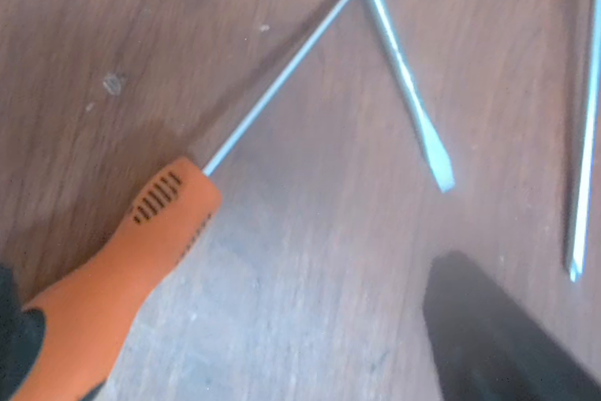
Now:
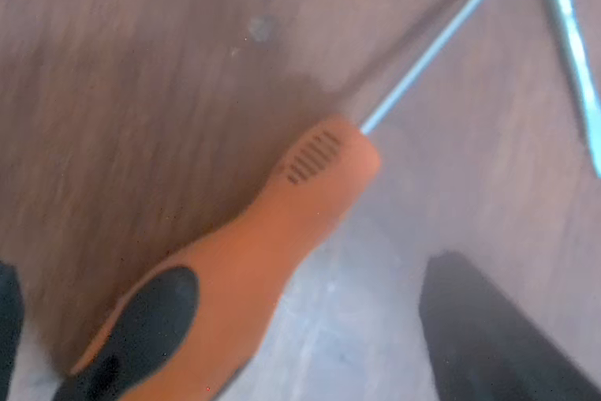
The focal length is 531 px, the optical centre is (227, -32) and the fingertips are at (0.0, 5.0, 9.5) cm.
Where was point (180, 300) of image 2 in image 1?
[27, 340]
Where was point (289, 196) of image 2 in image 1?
[134, 235]
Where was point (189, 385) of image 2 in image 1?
out of view
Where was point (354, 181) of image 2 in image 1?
[195, 216]
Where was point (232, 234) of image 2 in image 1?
[82, 275]
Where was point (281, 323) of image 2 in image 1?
[147, 353]
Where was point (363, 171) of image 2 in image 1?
[203, 207]
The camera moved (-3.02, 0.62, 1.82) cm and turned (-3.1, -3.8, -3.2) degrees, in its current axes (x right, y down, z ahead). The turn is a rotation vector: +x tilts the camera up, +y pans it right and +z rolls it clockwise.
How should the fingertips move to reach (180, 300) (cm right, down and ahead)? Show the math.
In image 1: (27, 340)
Lens distortion: small
Without the rotation = (27, 340) rotated by (3.1, 3.8, 3.2) degrees = (54, 281)
Shift in x = 54 − 180 = -126 px
Pixels from centre = 54 − 227 = -173 px
Depth = (focal length × move right − pixels from centre × move ahead) / shift = (531 × (-3.02) − (-173) × 1.82) / (-126) = (-1603.62 − (-314.86)) / (-126) = -1288.76 / (-126) = 10.2 cm
Right of the camera ≈ -0.9 cm
Down from the camera ≈ 6.0 cm
From the fingertips = (right, down, depth) − fingertips = (-0.9, 6.0, 10.2) − (0.0, 5.0, 9.5) = (-0.9, 1.0, 0.7) cm
If I closed now, would that point be between the fingertips? maybe
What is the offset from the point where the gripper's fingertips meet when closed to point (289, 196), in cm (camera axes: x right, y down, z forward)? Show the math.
In image 1: (134, 235)
Lens distortion: small
Without the rotation = (134, 235) rotated by (3.1, 3.8, 3.2) degrees = (158, 193)
Shift in x = 158 − 289 = -131 px
Pixels from centre = 158 − 227 = -69 px
Depth = (focal length × move right − pixels from centre × move ahead) / shift = (531 × (-3.02) − (-69) × 1.82) / (-131) = (-1603.62 − (-125.58)) / (-131) = -1478.04 / (-131) = 11.3 cm
Right of the camera ≈ 1.3 cm
Down from the camera ≈ 4.5 cm
From the fingertips = (right, down, depth) − fingertips = (1.3, 4.5, 11.3) − (0.0, 5.0, 9.5) = (1.3, -0.5, 1.8) cm
If I closed now, would that point be between the fingertips? no
